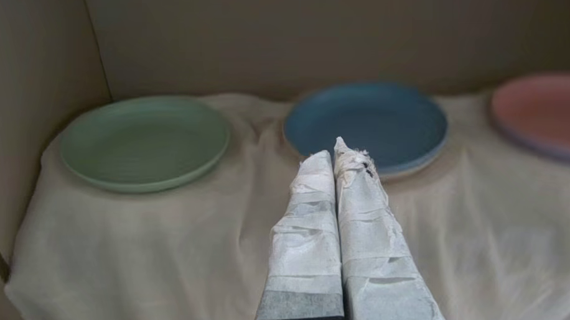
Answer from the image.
The camera sees the mint-green plate at column 144, row 141 at a depth of 20.8 in.
Of pixel column 271, row 166 and pixel column 122, row 25, the shallower in depth is pixel column 271, row 166.
Pixel column 150, row 289 has a depth from the camera of 17.1 in.
Between pixel column 126, row 236 and the dark blue plate at column 366, row 126, the one more in the foreground is pixel column 126, row 236.
Looking at pixel column 131, row 97 and pixel column 10, row 11, the one further back is pixel column 131, row 97.
From where the picture was taken, pixel column 83, row 261 is about 17.0 in away.
Straight-line distance, the mint-green plate at column 144, row 141 to the dark blue plate at column 366, row 126: 11.4 in.
